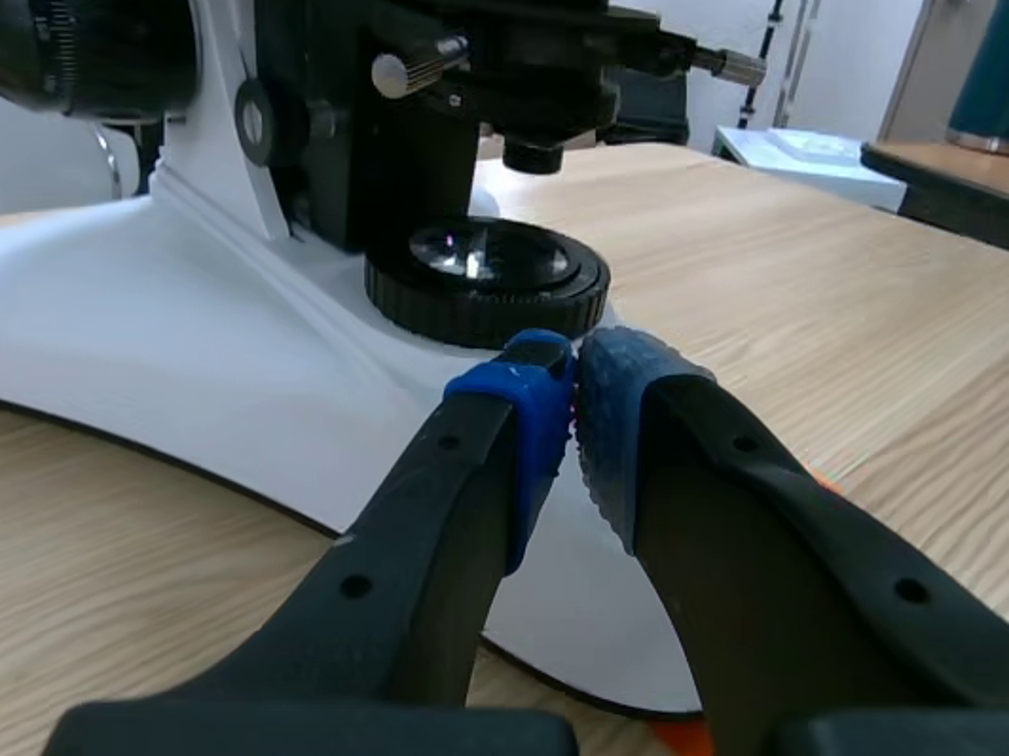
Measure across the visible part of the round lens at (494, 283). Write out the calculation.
Physical span ≈ 6.1 cm
Opposite edges: (365, 271), (607, 295)
Span in the image = √((607 - 365)² + (295 - 271)²) = 243 px
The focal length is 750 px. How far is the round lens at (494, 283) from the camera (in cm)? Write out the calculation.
Distance = focal length · physical span / span in the image = 750 · 6.1 / 243 = 18.8 cm
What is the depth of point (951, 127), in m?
0.96
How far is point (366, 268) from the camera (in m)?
0.19
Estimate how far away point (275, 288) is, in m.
0.21
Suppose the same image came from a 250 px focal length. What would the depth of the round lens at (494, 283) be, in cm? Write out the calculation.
Distance = focal length · physical span / span in the image = 250 · 6.1 / 243 = 6.3 cm
